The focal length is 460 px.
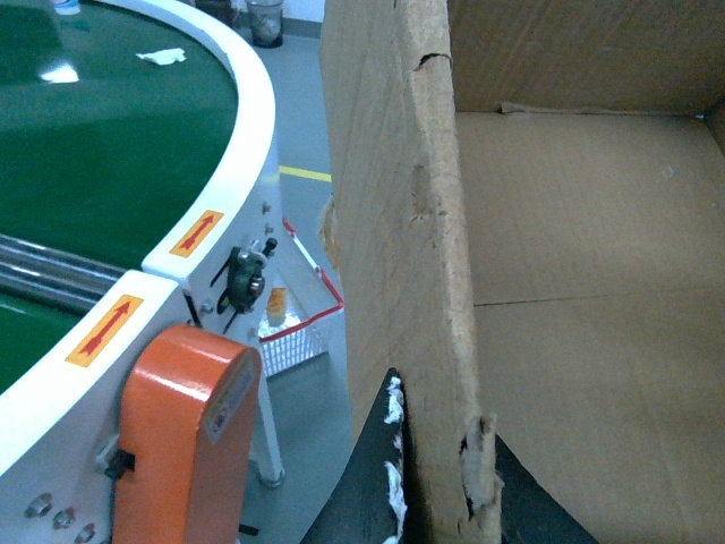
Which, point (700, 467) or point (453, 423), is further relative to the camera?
point (700, 467)

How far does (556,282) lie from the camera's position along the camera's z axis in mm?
294

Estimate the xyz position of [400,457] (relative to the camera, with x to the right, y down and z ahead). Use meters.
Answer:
(0.004, 0.026, 0.067)

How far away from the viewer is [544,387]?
0.853 feet

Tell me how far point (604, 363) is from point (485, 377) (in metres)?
0.077

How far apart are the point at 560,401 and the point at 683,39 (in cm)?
24.1

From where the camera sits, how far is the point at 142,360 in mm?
432

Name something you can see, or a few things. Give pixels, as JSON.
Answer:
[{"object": "red-rimmed wire basket", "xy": [301, 329]}]

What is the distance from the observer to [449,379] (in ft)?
0.228

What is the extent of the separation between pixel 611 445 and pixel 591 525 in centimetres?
4.3

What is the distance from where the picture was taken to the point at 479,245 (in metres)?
0.293

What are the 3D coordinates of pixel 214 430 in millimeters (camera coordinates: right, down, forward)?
(-164, 153, 473)

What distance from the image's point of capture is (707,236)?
328 millimetres

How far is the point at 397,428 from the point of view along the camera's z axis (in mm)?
73

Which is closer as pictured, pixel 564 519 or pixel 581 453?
pixel 564 519

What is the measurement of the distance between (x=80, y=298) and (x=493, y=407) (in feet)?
1.408

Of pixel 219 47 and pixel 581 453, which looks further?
pixel 219 47

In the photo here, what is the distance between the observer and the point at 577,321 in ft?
0.931
